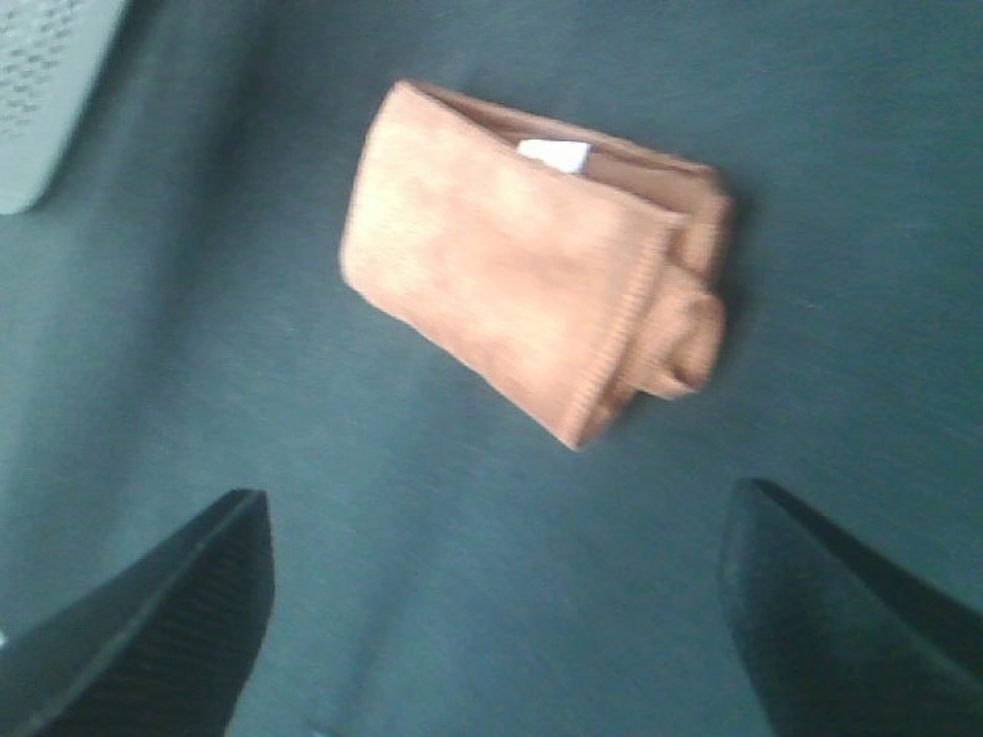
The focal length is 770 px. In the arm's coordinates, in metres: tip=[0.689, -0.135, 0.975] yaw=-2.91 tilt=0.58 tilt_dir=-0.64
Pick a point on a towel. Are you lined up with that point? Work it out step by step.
Towel: at (561, 283)
Spot straight below the gripper: (684, 450)
Error right in the picture: about -0.044 m
Error up in the picture: about 0.069 m
Picture right, in the arm's axes = (cos(yaw), sin(yaw)) = (cos(-2.91), sin(-2.91)) = (-0.973, -0.230)
Picture up, in the arm's axes = (-sin(yaw), cos(yaw)) = (0.230, -0.973)
Move = error right * picture right + error up * picture up = -0.044 * (-0.973, -0.230) + 0.069 * (0.230, -0.973) = (0.059, -0.057) m
New position = tip + move = (0.689, -0.135) + (0.059, -0.057) = (0.748, -0.192) m
Length of the move = sqrt(0.059^2 + (-0.057)^2) = 0.082 m
Lined up (within 0.02 m)? 0.082 >= 0.02, so no
